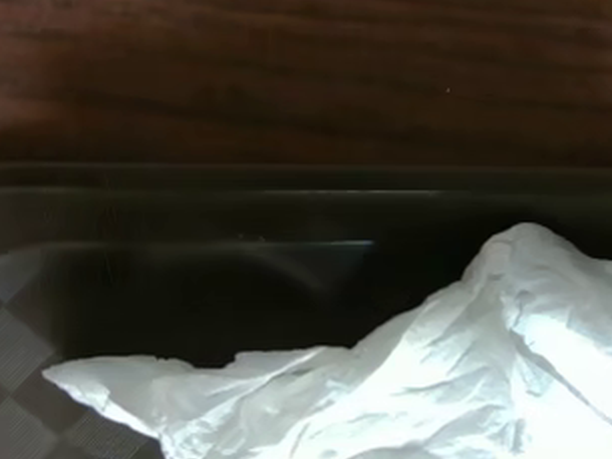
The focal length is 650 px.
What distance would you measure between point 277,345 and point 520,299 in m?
0.051

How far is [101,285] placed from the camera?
0.451 ft

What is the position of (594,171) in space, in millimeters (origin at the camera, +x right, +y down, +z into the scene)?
(61, -13, 130)

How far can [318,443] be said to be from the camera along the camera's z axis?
122mm

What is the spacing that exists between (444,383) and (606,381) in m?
0.032

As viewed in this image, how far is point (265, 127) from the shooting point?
0.139m

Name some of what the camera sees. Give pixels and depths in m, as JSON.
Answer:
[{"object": "crumpled white tissue", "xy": [528, 425], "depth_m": 0.118}]

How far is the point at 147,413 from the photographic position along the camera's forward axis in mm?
121

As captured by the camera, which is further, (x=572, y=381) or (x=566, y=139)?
(x=566, y=139)

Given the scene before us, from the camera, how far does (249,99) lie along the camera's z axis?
139 mm

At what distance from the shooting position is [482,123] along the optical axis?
13.8 centimetres

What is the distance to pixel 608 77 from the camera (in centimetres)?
13.8

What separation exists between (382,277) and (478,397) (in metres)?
0.033

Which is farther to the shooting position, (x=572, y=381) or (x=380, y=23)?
(x=380, y=23)

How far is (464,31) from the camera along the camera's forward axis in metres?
0.138

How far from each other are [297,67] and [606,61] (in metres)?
0.068

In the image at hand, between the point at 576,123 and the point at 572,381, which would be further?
the point at 576,123

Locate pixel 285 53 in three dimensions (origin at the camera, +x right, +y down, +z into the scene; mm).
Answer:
(-3, -36, 138)
